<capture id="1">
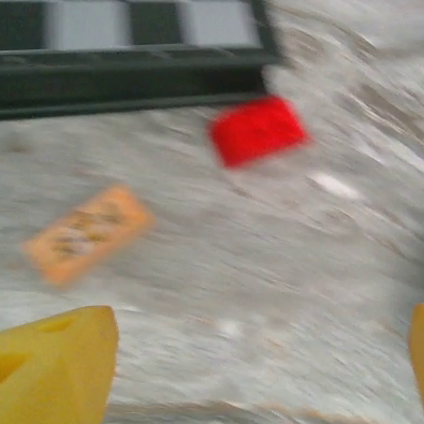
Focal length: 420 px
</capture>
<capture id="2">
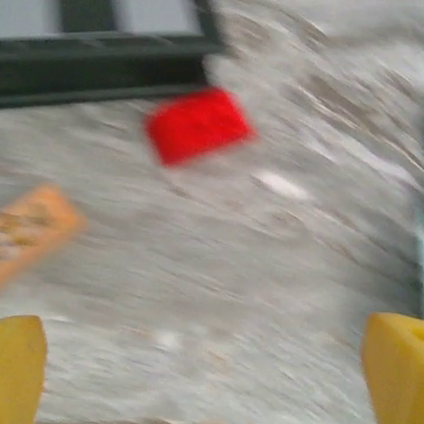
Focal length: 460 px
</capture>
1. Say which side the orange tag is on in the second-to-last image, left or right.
Left
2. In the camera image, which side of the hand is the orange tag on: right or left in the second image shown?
Left
